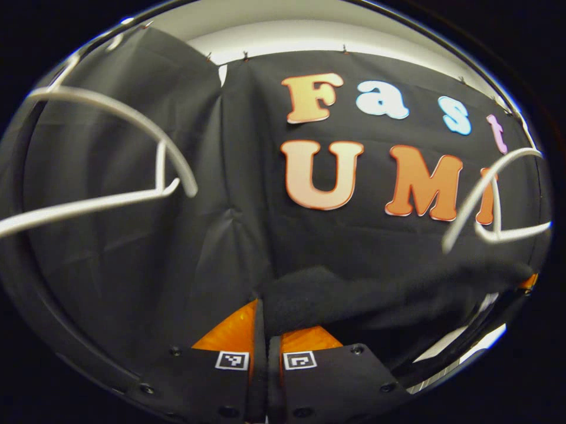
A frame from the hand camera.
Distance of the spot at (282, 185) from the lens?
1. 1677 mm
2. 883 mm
2
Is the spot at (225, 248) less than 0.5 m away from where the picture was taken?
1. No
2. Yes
1
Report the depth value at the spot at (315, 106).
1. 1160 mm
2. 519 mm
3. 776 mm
3
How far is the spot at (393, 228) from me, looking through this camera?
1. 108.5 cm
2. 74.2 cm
2
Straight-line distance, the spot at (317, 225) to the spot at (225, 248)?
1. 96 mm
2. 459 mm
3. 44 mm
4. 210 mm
2
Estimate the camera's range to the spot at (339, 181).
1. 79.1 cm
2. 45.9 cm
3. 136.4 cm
1
